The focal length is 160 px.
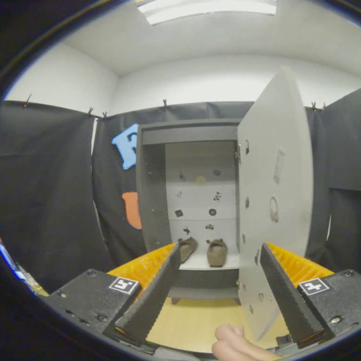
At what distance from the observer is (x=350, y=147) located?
1.849 feet

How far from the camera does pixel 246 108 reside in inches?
39.64

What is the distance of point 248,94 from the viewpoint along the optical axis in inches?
52.55

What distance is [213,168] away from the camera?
0.805m

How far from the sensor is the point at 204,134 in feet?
1.711

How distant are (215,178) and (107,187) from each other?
825 millimetres

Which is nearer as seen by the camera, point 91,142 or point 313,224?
point 313,224

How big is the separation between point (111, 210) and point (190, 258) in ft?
2.541

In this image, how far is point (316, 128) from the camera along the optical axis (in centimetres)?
85.8

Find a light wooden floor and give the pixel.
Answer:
(195, 321)

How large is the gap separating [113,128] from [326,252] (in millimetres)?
2030

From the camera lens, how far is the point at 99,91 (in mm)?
1606

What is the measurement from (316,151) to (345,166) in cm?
27.2

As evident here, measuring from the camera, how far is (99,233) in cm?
115.3

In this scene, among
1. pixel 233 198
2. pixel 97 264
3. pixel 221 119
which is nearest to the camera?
pixel 221 119

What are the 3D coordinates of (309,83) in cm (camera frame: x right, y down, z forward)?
(124.7, -124.2, 102.3)

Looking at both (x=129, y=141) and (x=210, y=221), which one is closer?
(x=210, y=221)

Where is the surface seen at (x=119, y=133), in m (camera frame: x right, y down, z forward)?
(-0.490, -0.411, 1.162)

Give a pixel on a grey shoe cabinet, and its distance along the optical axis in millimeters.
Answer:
(189, 134), 532 millimeters
